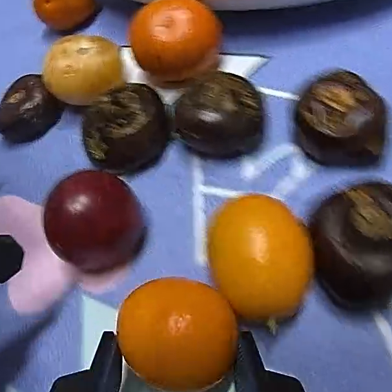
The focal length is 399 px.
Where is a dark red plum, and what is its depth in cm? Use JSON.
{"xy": [94, 220], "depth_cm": 14.0}
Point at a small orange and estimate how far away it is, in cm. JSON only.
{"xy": [177, 333], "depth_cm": 10.2}
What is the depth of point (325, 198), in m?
0.129
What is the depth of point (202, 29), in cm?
16.4
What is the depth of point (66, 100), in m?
0.189
